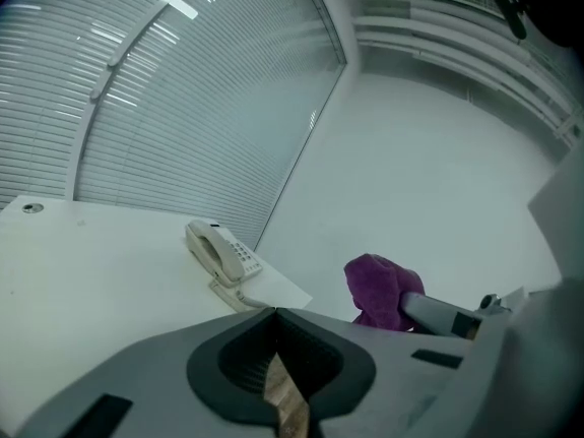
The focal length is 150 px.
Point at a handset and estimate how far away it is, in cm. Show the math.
Location: (209, 247)
Endpoints: (202, 263), (228, 241)
Size in the image = sqrt((228 - 202)^2 + (263 - 241)^2) = 34 px
Physical size ≈ 8.7 cm
Depth = focal length * physical size / size in the image = 150 * 8.7 / 34 = 38.4 cm
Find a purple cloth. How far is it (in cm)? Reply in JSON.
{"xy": [376, 282], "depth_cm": 12.5}
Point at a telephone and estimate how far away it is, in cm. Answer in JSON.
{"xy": [225, 258], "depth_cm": 35.3}
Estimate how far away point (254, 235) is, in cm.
117.3
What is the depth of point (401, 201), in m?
0.840
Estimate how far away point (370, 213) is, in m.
0.934
